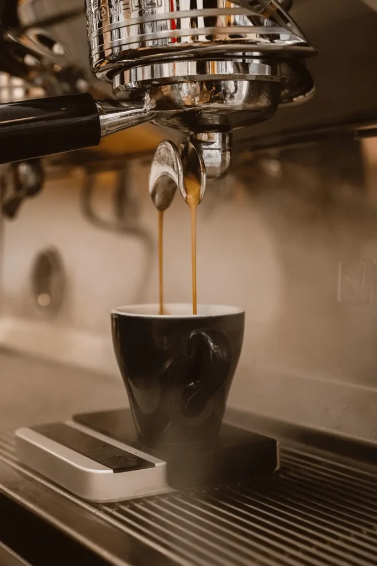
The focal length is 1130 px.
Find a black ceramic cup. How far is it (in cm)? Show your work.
Position in the image: (177, 368)
Edge pixels: (175, 443), (179, 304)
Span in the image = √((179 - 175)² + (443 - 304)²) = 139 px
Real span ≈ 7.0 cm
Distance = focal length × real span / span in the image = 1130 × 7.0 / 139 = 56.9 cm
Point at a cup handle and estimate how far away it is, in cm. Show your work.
Position in the image: (206, 369)
Edge pixels: (192, 415), (216, 330)
Span in the image = √((216 - 192)² + (415 - 330)²) = 88 px
Real span ≈ 4.4 cm
Distance = focal length × real span / span in the image = 1130 × 4.4 / 88 = 56.5 cm
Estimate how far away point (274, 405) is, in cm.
68.9
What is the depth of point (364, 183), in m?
0.630
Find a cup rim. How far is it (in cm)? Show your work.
Position in the image: (170, 306)
Edge pixels: (111, 310), (243, 310)
Span in the image = 243 - 111 = 132 px
Real span ≈ 7.2 cm
Distance = focal length × real span / span in the image = 1130 × 7.2 / 132 = 61.6 cm
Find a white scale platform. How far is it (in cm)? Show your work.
Position in the image: (135, 464)
Edge pixels: (17, 452), (277, 462)
Span in the image = √((277 - 17)² + (462 - 452)²) = 260 px
Real span ≈ 13.3 cm
Distance = focal length × real span / span in the image = 1130 × 13.3 / 260 = 57.8 cm
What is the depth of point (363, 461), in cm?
61.8
